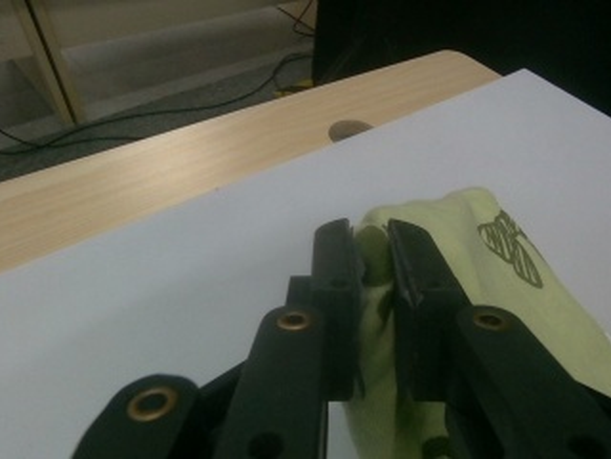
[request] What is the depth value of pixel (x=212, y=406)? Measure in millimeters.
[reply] 66 millimeters
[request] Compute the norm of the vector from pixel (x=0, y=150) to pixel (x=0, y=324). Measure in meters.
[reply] 1.29 meters
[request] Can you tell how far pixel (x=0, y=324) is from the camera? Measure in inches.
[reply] 9 inches
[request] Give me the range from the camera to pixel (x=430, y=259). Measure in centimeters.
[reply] 9 centimeters
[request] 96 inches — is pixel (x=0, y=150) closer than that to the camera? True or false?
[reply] true
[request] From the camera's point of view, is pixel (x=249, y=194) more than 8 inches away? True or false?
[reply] true
